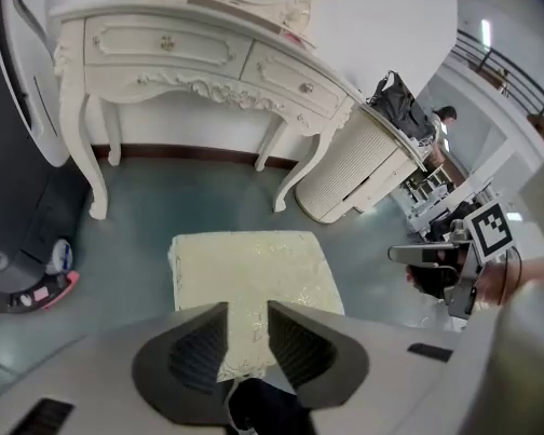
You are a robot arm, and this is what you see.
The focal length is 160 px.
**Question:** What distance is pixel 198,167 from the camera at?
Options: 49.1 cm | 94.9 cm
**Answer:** 94.9 cm

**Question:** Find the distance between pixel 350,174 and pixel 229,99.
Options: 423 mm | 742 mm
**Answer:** 742 mm

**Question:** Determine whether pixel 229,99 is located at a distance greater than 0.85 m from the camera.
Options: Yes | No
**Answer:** No

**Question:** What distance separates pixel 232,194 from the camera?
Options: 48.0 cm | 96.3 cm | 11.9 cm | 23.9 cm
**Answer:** 96.3 cm

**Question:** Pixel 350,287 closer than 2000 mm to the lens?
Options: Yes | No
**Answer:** Yes

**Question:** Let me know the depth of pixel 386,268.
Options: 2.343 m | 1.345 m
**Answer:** 1.345 m

